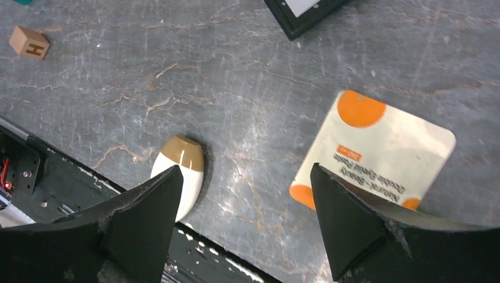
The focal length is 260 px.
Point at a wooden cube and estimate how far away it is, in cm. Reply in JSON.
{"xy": [29, 42], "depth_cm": 35.0}
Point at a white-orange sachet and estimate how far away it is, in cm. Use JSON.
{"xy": [377, 147], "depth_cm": 22.0}
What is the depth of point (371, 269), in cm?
7.7
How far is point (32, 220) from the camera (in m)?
0.390
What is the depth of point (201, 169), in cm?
26.9
